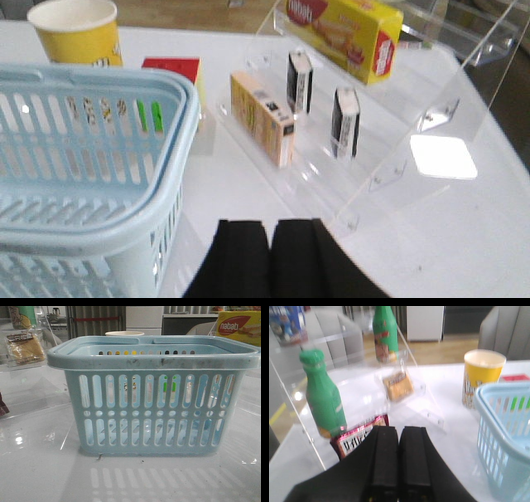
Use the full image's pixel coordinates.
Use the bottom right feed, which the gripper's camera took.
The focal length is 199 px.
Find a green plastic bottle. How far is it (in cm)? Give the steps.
Pixel: (324, 394)
Edge pixels: (306, 350), (337, 437)
Apparent size = sqrt((337 - 306)**2 + (437 - 350)**2) = 92 px
Physical size ~ 19.3 cm
Depth = focal length * physical size / apparent size = 199 * 19.3 / 92 = 41.7 cm
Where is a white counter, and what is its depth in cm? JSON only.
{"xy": [448, 441], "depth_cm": 57.8}
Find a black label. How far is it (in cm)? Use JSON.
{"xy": [357, 435], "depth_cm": 44.5}
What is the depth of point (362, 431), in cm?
45.2
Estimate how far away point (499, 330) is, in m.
1.553
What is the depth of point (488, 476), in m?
0.470
